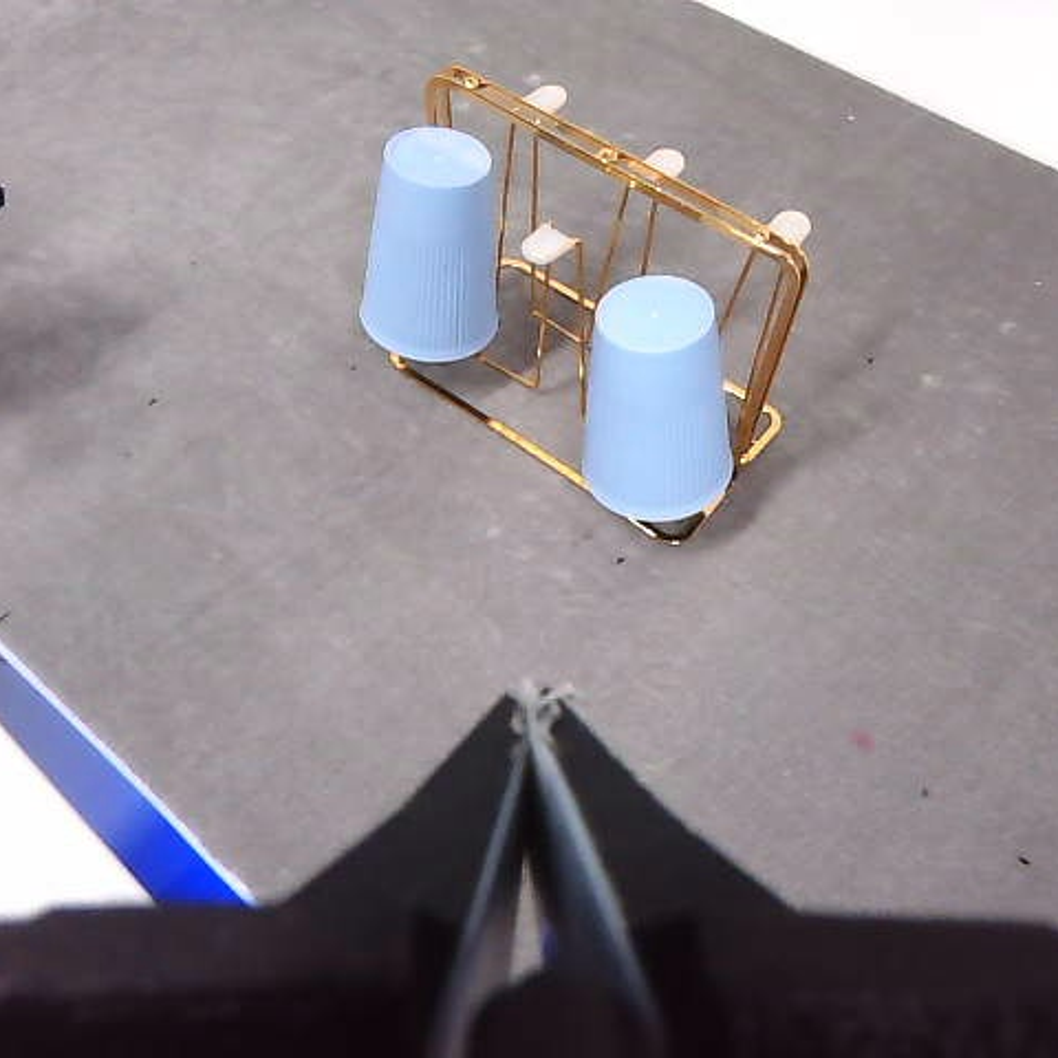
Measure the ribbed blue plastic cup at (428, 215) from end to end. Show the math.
Actual size ≈ 11.9 cm
Opposite edges: (428, 126), (428, 360)
Apparent size = 360 - 126 = 234 px
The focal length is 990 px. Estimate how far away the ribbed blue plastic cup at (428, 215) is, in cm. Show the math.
Distance = focal length × actual size / apparent size = 990 × 11.9 / 234 = 50.3 cm
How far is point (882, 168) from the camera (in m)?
0.76
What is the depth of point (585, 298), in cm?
66.6
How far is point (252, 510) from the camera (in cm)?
56.1
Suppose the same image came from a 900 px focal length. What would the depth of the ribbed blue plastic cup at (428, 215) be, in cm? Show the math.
Distance = focal length × actual size / apparent size = 900 × 11.9 / 234 = 45.8 cm
